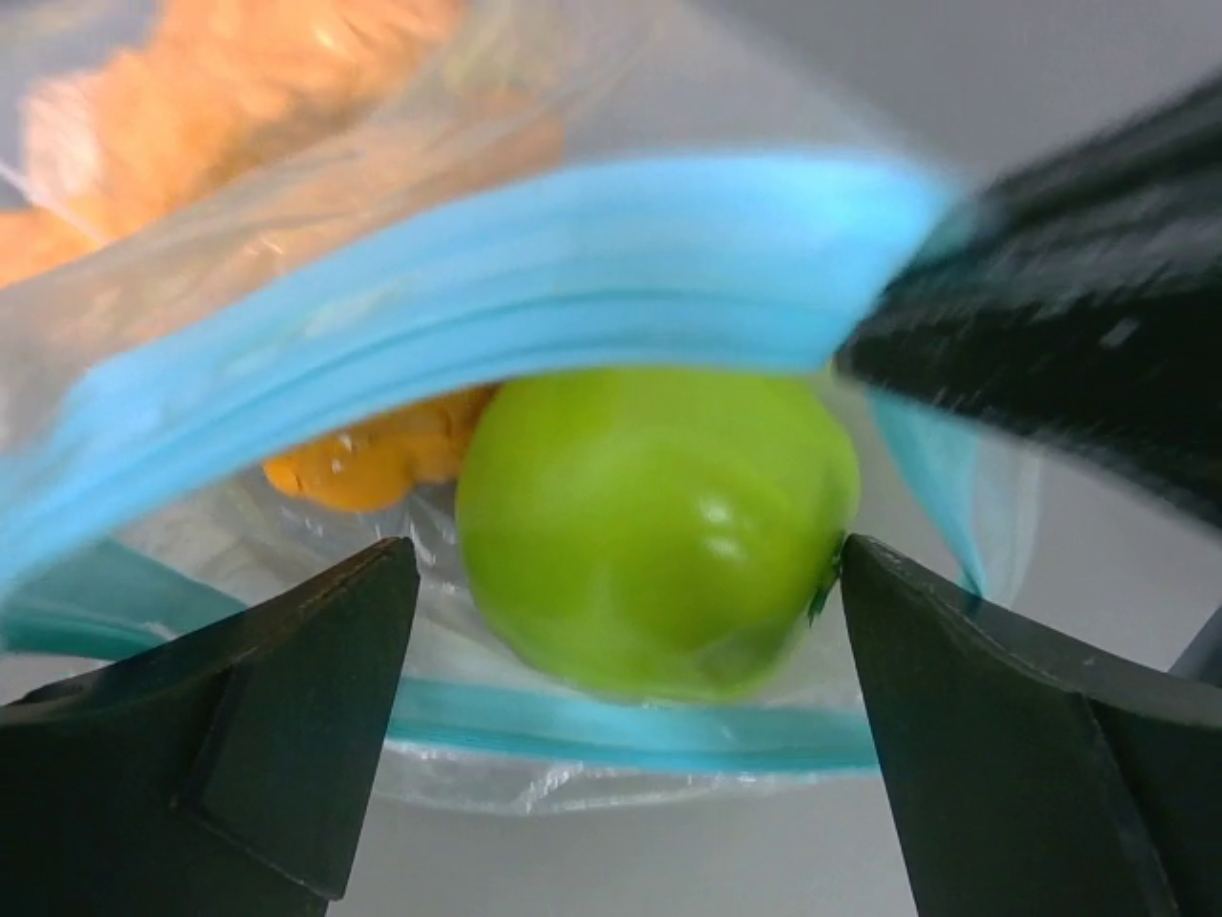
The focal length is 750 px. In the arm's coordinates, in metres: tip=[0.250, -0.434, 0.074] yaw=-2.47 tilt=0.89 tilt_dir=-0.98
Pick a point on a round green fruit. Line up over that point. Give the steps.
Round green fruit: at (655, 516)
Going straight down, the gripper lands at: (625, 555)
Offset right in the picture ≈ 0.002 m
Offset up in the picture ≈ 0.010 m
Picture right, in the arm's axes = (cos(yaw), sin(yaw)) = (cos(-2.47), sin(-2.47)) = (-0.783, -0.622)
Picture up, in the arm's axes = (-sin(yaw), cos(yaw)) = (0.622, -0.783)
Move = offset right × picture right + offset up × picture up = 0.002 × (-0.783, -0.622) + 0.010 × (0.622, -0.783) = (0.005, -0.009) m
Target = tip + move = (0.250, -0.434) + (0.005, -0.009) = (0.255, -0.443) m
Distance to move = √(0.005² + (-0.009)²) = 0.010 m
Lined up before moving (within 0.02 m)? 0.010 < 0.02, so yes
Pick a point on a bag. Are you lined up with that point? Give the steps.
Bag: at (694, 144)
Going straight down, the gripper lands at: (625, 555)
Offset right in the picture ≈ 0.023 m
Offset up in the picture ≈ 0.107 m
Picture right, in the arm's axes = (cos(yaw), sin(yaw)) = (cos(-2.47), sin(-2.47)) = (-0.783, -0.622)
Picture up, in the arm's axes = (-sin(yaw), cos(yaw)) = (0.622, -0.783)
Move = offset right × picture right + offset up × picture up = 0.023 × (-0.783, -0.622) + 0.107 × (0.622, -0.783) = (0.049, -0.098) m
Target = tip + move = (0.250, -0.434) + (0.049, -0.098) = (0.299, -0.532) m
Distance to move = √(0.049² + (-0.098)²) = 0.110 m
Lined up (within 0.02 m)? 0.110 ≥ 0.02, so no
